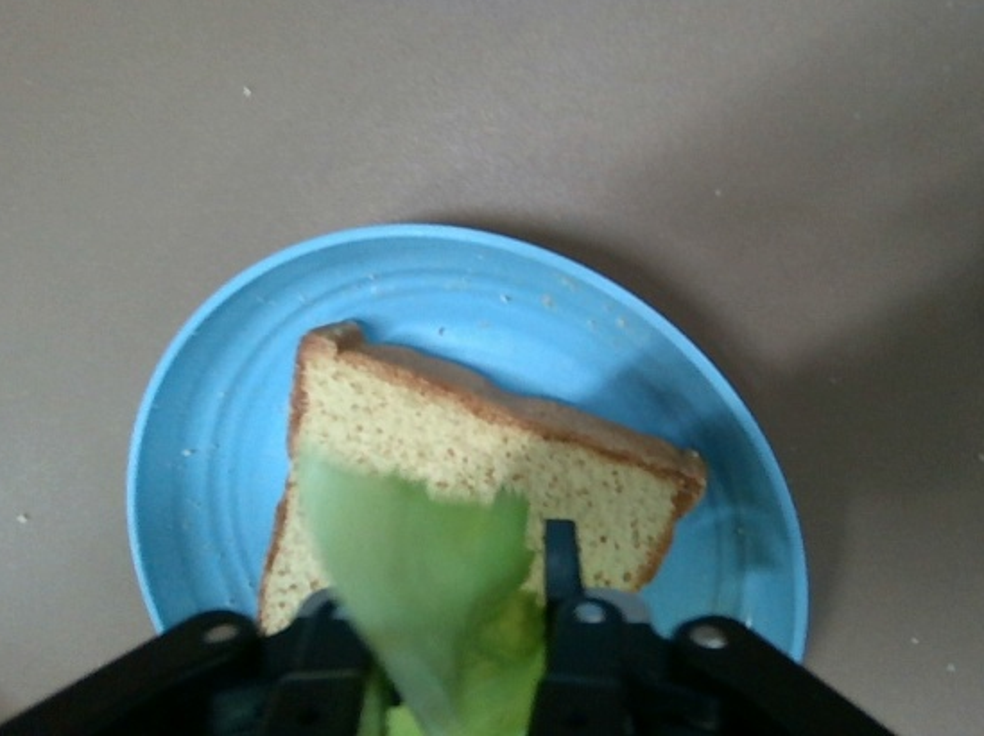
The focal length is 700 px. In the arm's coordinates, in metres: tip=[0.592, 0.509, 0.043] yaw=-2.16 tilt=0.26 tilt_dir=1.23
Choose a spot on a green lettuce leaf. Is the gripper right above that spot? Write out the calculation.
Green lettuce leaf: at (427, 573)
Spot straight below the gripper: (487, 561)
Gap right in the image ≈ -0.005 m
Gap up in the image ≈ 0.010 m
Image right, in the arm's axes = (cos(yaw), sin(yaw)) = (cos(-2.16), sin(-2.16)) = (-0.556, -0.831)
Image up, in the arm's axes = (-sin(yaw), cos(yaw)) = (0.831, -0.556)
Move = gap right · image right + gap up · image up = -0.005 · (-0.556, -0.831) + 0.010 · (0.831, -0.556) = (0.011, -0.001) m
New position = tip + move = (0.592, 0.509) + (0.011, -0.001) = (0.603, 0.508) m
Distance to move = √(0.011² + (-0.001)²) = 0.011 m
Lined up (within 0.02 m)? 0.011 < 0.02, so yes
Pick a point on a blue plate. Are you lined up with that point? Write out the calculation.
Blue plate: at (486, 301)
Spot straight below the gripper: (487, 561)
Gap right in the image ≈ -0.009 m
Gap up in the image ≈ 0.057 m
Image right, in the arm's axes = (cos(yaw), sin(yaw)) = (cos(-2.16), sin(-2.16)) = (-0.556, -0.831)
Image up, in the arm's axes = (-sin(yaw), cos(yaw)) = (0.831, -0.556)
Move = gap right · image right + gap up · image up = -0.009 · (-0.556, -0.831) + 0.057 · (0.831, -0.556) = (0.052, -0.024) m
New position = tip + move = (0.592, 0.509) + (0.052, -0.024) = (0.644, 0.485) m
Distance to move = √(0.052² + (-0.024)²) = 0.057 m
Lined up (within 0.02 m)? 0.057 ≥ 0.02, so no
